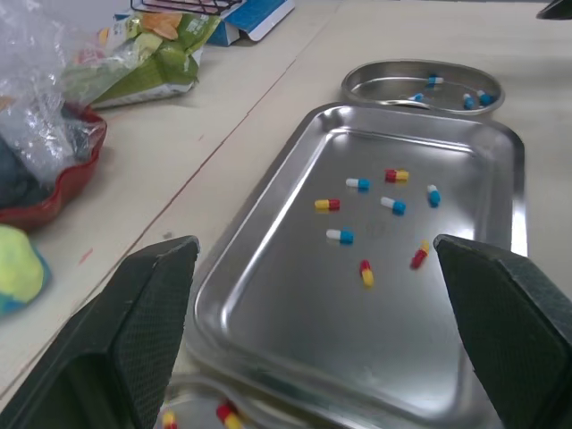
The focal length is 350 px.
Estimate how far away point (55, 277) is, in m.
0.290
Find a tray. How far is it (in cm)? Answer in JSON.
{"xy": [382, 82], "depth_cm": 45.1}
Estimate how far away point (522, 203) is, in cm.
26.1
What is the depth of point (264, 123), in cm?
41.7
